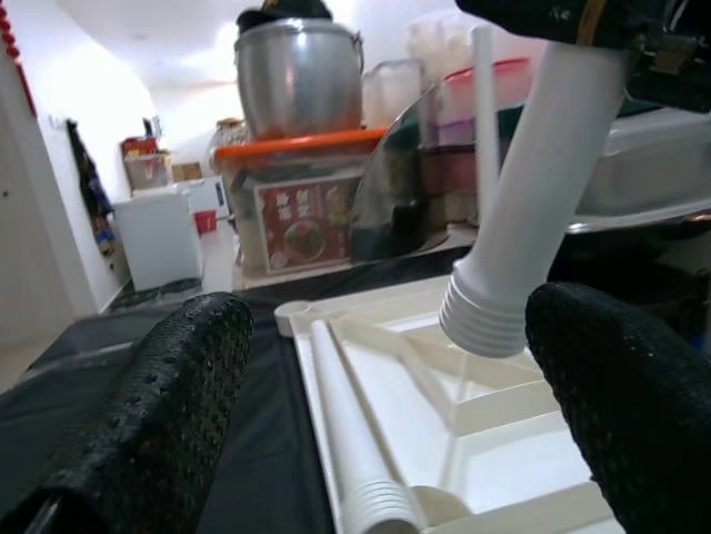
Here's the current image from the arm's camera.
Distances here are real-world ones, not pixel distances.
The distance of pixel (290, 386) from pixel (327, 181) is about 497 mm.
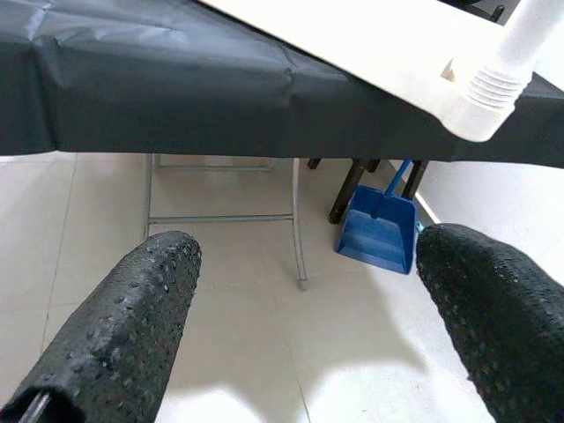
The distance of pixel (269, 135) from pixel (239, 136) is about 30 mm.
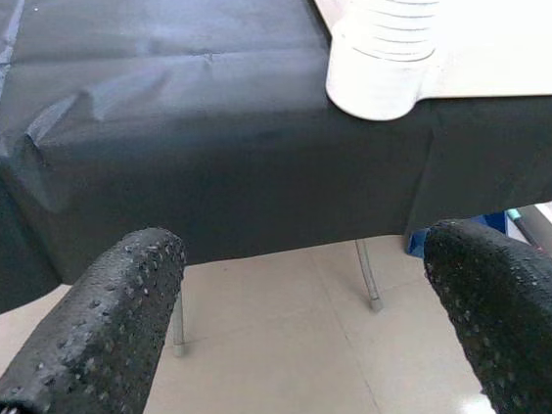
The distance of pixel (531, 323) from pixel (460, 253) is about 24 mm.
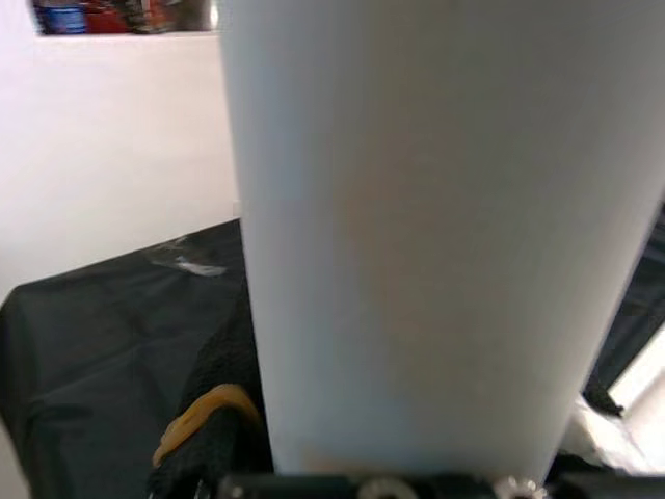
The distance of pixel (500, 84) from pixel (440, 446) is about 52 mm.
